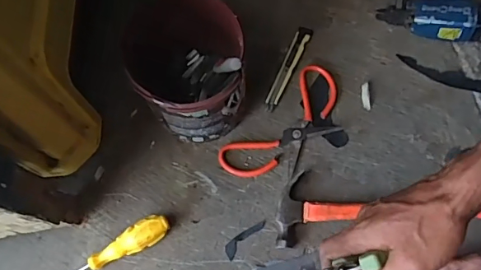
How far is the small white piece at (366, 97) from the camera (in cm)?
64.1
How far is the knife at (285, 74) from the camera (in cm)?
66.0
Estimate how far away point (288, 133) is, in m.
0.62
